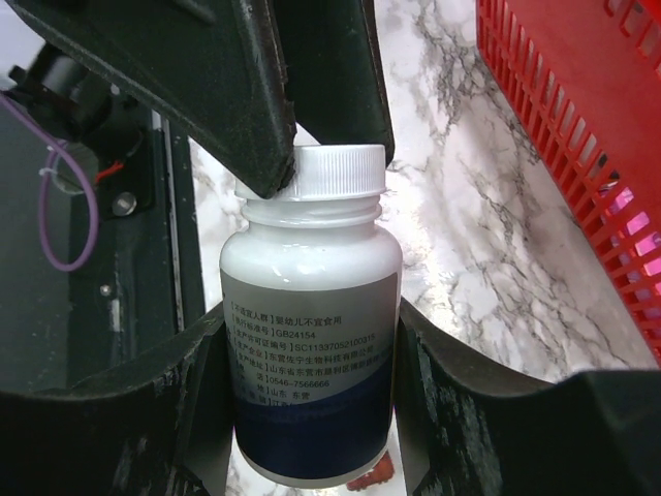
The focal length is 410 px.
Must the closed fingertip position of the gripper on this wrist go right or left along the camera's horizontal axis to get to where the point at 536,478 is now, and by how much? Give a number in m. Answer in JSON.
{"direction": "right", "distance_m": 0.030}

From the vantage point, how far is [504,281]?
1.184 feet

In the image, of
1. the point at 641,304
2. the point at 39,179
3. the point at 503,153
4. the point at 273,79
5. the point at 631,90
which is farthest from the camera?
the point at 39,179

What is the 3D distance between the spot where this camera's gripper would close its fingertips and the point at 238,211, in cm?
31.5

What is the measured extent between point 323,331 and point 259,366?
0.020 meters

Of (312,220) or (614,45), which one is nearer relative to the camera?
(312,220)

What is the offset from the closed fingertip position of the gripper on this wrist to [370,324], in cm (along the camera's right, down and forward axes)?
(1.5, -0.1, -4.9)

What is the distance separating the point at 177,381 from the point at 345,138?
0.257 ft

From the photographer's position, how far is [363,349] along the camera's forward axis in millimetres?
101

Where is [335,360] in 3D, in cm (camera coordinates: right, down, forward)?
(0.0, 2.7, 9.8)

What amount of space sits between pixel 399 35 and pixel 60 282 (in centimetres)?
48.5

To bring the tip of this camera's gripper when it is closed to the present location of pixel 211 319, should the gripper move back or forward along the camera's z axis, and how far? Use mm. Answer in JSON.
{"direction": "back", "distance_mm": 31}

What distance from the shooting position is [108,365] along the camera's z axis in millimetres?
413

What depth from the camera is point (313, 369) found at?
0.098 m

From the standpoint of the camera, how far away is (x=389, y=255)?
0.338 feet

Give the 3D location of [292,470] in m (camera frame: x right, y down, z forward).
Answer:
(-0.011, 0.059, 0.108)

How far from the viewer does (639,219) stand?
0.861 feet

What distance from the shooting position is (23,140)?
0.544 m

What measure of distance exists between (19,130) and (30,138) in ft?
0.095

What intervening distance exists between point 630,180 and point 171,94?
0.274m

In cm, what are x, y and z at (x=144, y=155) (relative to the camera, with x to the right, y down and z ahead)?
(-22.7, -11.4, 48.4)

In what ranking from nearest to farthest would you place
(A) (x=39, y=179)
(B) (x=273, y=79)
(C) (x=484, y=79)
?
(B) (x=273, y=79) < (C) (x=484, y=79) < (A) (x=39, y=179)

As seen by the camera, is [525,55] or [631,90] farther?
[525,55]

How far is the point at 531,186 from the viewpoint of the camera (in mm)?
383

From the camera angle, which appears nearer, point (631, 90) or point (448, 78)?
point (631, 90)

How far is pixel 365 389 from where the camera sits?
0.105 m

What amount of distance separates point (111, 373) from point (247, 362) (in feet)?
0.107
